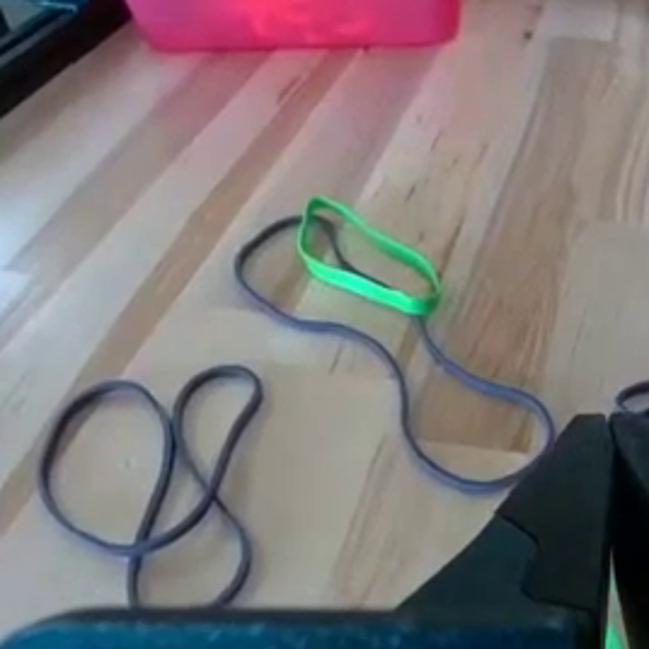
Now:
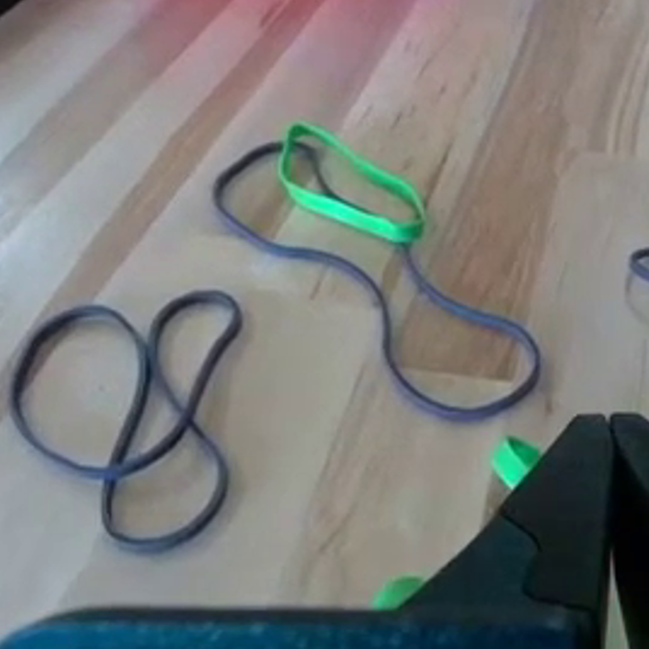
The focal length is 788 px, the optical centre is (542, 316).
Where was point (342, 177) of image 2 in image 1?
[358, 250]
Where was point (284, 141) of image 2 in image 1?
[303, 214]
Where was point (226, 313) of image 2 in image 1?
[247, 388]
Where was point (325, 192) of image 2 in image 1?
[342, 265]
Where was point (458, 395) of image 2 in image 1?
[476, 468]
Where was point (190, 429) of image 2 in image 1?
[214, 505]
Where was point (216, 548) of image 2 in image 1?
hidden
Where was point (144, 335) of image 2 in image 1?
[168, 410]
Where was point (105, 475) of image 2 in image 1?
[131, 553]
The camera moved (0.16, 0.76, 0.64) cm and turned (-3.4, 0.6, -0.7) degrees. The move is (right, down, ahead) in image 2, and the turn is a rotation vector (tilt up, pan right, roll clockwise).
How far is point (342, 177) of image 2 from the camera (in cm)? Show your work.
Same point in image 1: (358, 250)
Lens distortion: small
Corrected for the turn = (358, 250) rotated by (3.4, -0.6, 0.7) degrees = (349, 200)
Disparity in y = 200 - 177 = 23 px
Pixels from centre = 200 - 316 = -116 px
Depth = (focal length · move down - pixels from centre · move ahead) / disparity = (788 · 0.76 - (-116) · 0.64) / 23 = (598.88 - (-74.24)) / 23 = 673.12 / 23 = 29.3 cm
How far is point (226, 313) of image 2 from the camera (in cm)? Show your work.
Same point in image 1: (247, 388)
Lens distortion: small
Corrected for the turn = (247, 388) rotated by (3.4, -0.6, 0.7) degrees = (238, 338)
Disparity in y = 338 - 313 = 25 px
Pixels from centre = 338 - 316 = 22 px
Depth = (focal length · move down - pixels from centre · move ahead) / disparity = (788 · 0.76 - 22 · 0.64) / 25 = (598.88 - 14.08) / 25 = 584.8 / 25 = 23.4 cm
